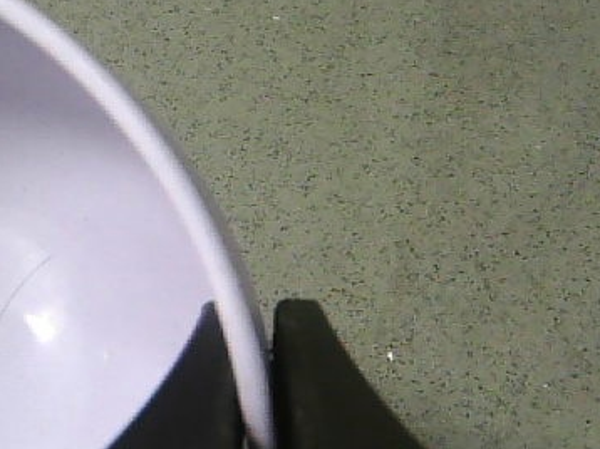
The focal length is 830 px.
Operator: distance from camera to the point at (359, 41)?
Robot: About 0.577 meters
Operator: distance from camera to the point at (7, 366)?
Robot: About 0.158 meters
Operator: distance from camera to the point at (510, 124)?
Robot: About 0.542 meters
Operator: distance from camera to the point at (213, 384)?
Robot: About 0.091 meters
Operator: distance from camera to the point at (468, 391)?
Robot: About 0.458 meters
Operator: distance from camera to the point at (413, 74)?
Robot: About 0.563 meters
Operator: Determine whether the point at (305, 347) is located at a distance greater than 0.061 meters from the camera. True or false?
Robot: True
Operator: Length of the straight line joining the point at (510, 124) and the point at (7, 366)?
Robot: About 0.440 meters
